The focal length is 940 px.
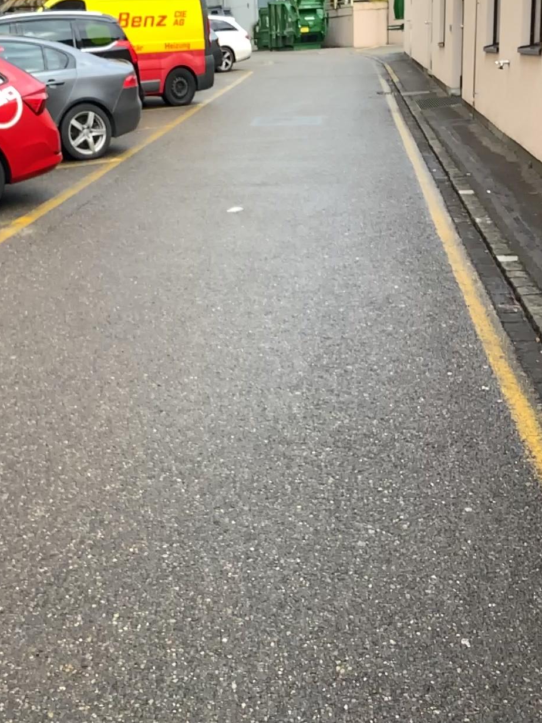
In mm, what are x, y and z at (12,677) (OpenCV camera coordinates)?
(-638, 778, 2309)

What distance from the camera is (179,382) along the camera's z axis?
4.08 meters

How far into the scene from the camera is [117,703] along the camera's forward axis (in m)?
2.23

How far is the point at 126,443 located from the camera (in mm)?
3531

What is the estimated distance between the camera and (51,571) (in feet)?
9.00

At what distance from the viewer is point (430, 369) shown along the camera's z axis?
4233 millimetres

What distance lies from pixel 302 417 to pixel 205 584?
1.19m

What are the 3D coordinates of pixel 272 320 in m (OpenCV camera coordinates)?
(0.00, -0.21, 4.78)

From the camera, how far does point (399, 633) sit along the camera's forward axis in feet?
8.13

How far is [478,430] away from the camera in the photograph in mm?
3645

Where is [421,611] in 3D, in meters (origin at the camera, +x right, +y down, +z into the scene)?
(0.40, 0.67, 2.56)

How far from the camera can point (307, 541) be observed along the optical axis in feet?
9.53

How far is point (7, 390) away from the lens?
401cm
